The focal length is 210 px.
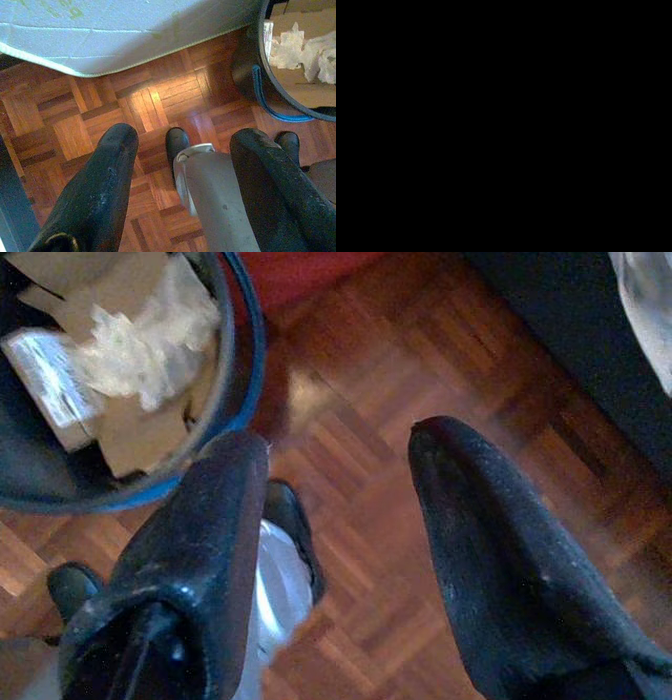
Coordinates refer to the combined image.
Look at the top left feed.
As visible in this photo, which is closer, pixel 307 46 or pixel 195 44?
pixel 307 46

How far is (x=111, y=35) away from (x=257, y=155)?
0.361 metres

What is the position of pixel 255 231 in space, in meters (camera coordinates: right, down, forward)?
(0.032, 0.039, 0.077)

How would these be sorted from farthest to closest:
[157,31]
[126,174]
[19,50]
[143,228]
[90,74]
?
1. [143,228]
2. [90,74]
3. [157,31]
4. [19,50]
5. [126,174]

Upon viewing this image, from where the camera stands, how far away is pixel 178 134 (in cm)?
62.4

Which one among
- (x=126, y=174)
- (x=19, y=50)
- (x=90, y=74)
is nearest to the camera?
(x=126, y=174)

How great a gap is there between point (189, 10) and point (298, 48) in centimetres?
27.1

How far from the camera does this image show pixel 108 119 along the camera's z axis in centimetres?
64.9

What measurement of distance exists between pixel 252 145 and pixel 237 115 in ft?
1.893

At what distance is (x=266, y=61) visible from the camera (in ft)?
1.111

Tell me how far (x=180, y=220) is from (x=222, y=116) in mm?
350

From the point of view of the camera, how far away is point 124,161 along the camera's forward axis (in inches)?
2.99

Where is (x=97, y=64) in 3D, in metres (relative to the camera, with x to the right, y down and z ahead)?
(-0.170, -0.144, 0.508)

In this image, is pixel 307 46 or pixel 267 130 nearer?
pixel 307 46

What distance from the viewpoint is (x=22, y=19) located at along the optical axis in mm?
249

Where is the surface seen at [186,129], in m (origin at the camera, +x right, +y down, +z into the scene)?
(0.055, 0.013, 0.644)

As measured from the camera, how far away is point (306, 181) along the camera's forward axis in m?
0.063

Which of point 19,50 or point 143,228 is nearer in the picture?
point 19,50

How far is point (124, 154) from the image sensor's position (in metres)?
0.077

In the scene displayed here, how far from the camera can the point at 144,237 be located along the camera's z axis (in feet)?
2.235

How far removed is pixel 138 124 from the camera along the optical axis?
0.648 m

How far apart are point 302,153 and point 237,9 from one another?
1.509 feet

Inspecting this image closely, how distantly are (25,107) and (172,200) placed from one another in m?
0.542
